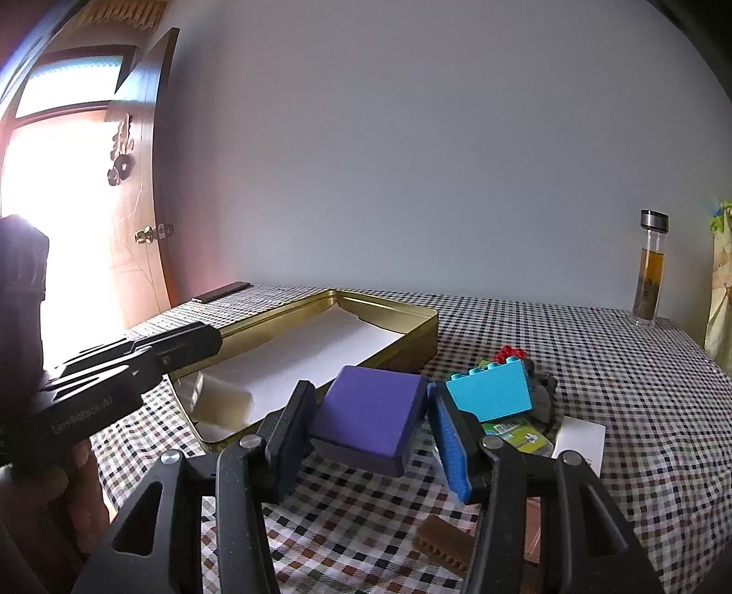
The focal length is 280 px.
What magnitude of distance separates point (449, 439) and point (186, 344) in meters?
0.135

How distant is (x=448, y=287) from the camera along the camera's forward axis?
1.830ft

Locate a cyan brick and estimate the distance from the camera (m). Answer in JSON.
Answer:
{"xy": [492, 395], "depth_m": 0.187}

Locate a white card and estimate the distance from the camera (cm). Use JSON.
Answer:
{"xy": [581, 438], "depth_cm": 14.6}

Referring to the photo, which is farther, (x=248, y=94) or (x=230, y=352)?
(x=248, y=94)

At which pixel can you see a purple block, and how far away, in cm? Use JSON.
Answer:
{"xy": [373, 413], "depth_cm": 9.7}

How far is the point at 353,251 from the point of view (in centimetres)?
61.7

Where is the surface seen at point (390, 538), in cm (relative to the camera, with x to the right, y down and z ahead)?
(1.2, 13.3, 12.7)

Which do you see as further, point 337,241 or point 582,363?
point 337,241

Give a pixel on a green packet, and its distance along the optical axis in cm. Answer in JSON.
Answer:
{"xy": [517, 432], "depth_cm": 16.9}

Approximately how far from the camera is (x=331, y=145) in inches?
21.56

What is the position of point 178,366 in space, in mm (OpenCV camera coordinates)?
(-102, 28, 123)

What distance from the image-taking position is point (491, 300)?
50.9 centimetres

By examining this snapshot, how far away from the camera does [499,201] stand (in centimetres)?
45.7

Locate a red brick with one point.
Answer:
(510, 353)

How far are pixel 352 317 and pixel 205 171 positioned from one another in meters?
0.766

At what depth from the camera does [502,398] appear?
7.15 inches

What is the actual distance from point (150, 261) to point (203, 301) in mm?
502

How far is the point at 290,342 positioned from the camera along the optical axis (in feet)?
1.209

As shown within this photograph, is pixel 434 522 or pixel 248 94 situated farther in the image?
pixel 248 94

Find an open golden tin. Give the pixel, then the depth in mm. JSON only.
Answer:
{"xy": [403, 310], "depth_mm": 367}

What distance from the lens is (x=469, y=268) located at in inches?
20.76

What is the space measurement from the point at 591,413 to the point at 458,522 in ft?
0.576
